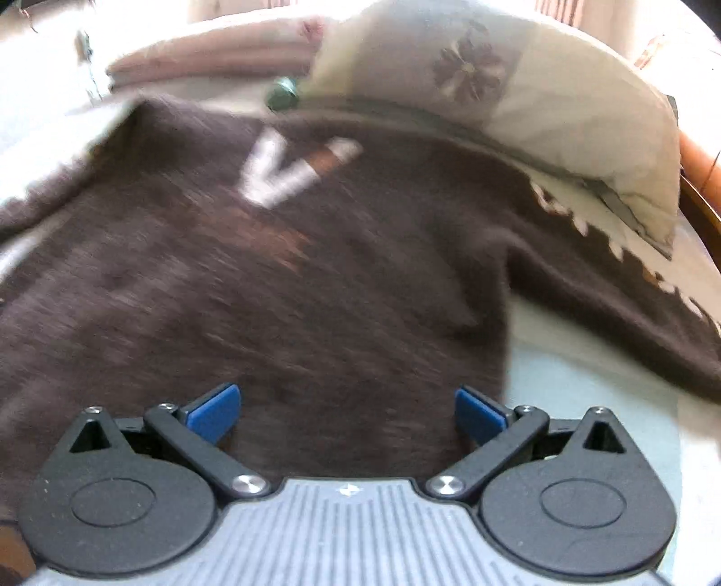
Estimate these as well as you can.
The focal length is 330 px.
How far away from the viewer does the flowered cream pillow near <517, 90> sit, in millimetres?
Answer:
356 mm
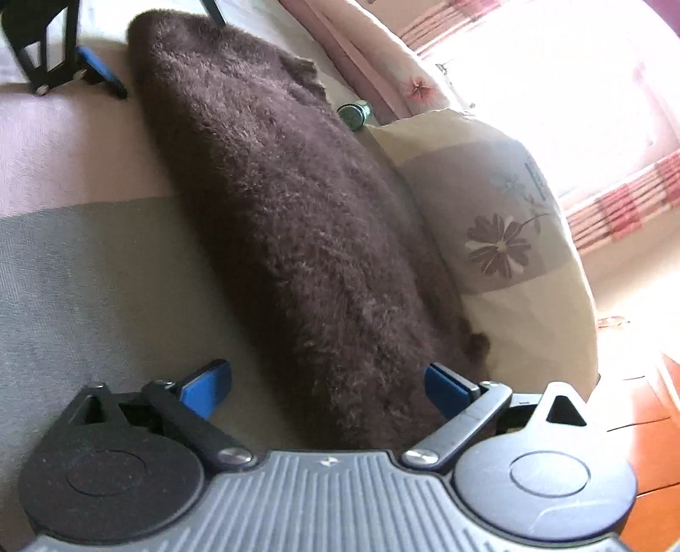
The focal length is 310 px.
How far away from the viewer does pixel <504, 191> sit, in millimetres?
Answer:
451 mm
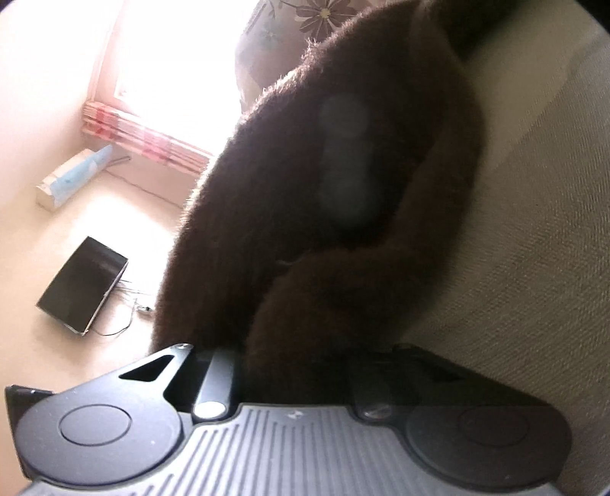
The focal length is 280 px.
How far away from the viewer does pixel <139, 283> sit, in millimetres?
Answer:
2015 mm
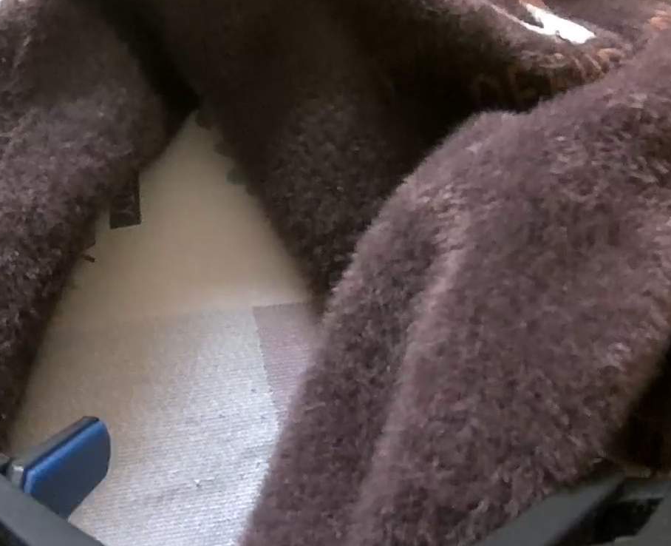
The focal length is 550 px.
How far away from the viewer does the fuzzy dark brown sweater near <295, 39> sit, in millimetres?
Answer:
228 mm
